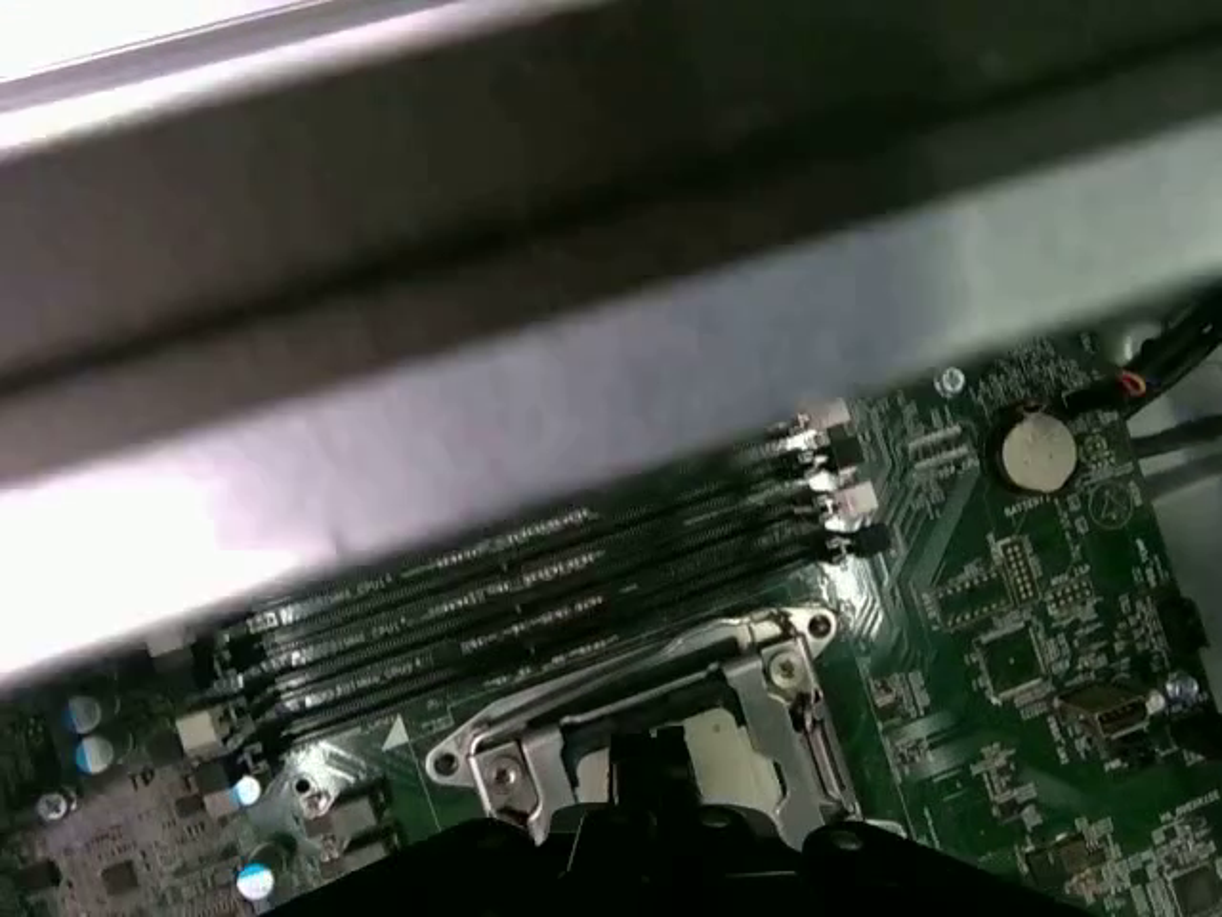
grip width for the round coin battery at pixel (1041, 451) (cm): 2.0
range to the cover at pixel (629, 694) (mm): 176
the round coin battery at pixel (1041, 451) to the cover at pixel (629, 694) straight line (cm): 11.7
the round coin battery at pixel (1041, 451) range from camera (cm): 18.6
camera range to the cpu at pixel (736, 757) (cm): 17.4
